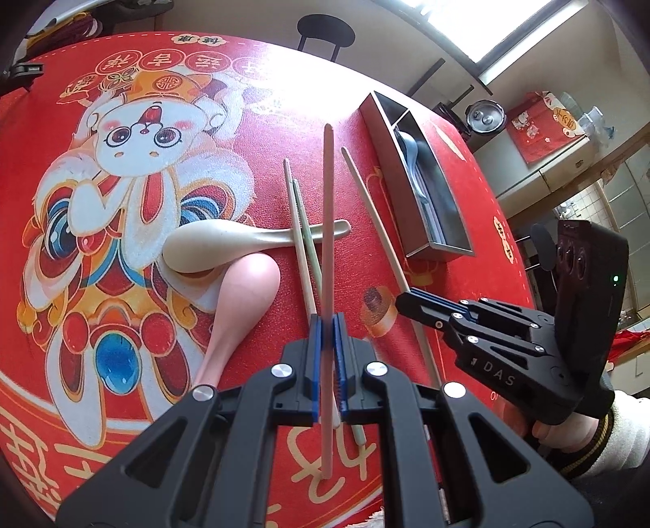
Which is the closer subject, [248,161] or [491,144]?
[248,161]

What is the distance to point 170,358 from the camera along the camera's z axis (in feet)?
0.416

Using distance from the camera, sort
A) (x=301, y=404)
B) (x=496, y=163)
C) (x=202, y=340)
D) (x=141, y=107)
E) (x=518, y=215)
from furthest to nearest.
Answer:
(x=518, y=215) > (x=496, y=163) > (x=141, y=107) > (x=202, y=340) > (x=301, y=404)

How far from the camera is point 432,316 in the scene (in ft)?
0.504

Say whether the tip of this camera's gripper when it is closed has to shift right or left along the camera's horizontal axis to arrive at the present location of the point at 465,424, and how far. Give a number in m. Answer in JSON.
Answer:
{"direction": "right", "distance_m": 0.039}

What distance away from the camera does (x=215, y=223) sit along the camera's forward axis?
0.160 m

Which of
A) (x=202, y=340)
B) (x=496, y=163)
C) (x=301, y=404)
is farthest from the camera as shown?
(x=496, y=163)

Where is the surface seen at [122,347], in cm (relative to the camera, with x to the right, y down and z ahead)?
(-12.8, 5.5, 11.2)

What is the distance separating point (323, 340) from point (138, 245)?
0.141m

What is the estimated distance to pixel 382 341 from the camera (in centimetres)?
20.7

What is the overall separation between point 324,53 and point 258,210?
1200 mm

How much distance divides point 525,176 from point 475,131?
519 millimetres

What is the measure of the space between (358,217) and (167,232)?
178 millimetres

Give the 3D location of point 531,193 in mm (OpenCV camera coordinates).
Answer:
(1553, -512, 1357)

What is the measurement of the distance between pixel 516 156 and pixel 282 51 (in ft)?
5.785

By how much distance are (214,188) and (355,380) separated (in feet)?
0.584

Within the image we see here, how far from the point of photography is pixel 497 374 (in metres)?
0.094

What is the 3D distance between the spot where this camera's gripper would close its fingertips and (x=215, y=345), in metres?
0.069

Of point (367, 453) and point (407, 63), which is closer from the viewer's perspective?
point (367, 453)

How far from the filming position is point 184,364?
13.0 cm

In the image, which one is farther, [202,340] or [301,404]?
[202,340]

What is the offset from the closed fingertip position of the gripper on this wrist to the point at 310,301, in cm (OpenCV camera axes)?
(-1.0, -0.6, 4.9)

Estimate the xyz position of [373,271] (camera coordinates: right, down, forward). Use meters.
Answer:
(0.046, 0.010, 0.232)

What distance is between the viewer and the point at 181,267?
14.7cm

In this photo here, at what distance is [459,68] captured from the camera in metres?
1.006

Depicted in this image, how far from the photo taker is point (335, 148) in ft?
0.917

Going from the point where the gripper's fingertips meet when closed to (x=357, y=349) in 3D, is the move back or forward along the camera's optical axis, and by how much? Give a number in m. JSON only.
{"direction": "back", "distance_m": 0.036}
